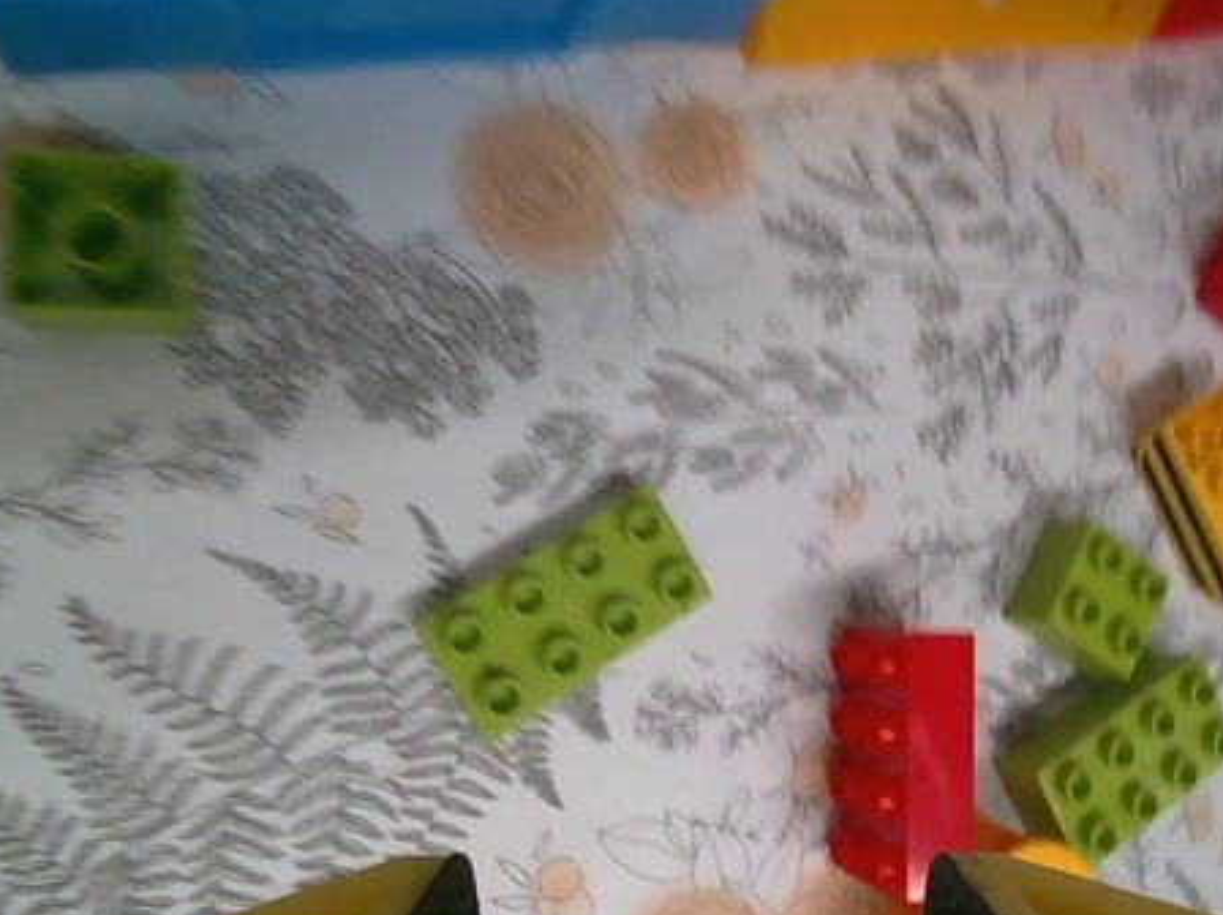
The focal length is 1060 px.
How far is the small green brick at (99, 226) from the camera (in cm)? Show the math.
Physical size ≈ 3.3 cm
Opposite edges: (94, 322), (103, 151)
Size in the image = √((103 - 94)² + (322 - 151)²) = 171 px
Distance = focal length × physical size / size in the image = 1060 × 3.3 / 171 = 20.5 cm
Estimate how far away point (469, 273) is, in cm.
25.0
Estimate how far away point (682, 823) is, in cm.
26.1
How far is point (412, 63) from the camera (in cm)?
22.4
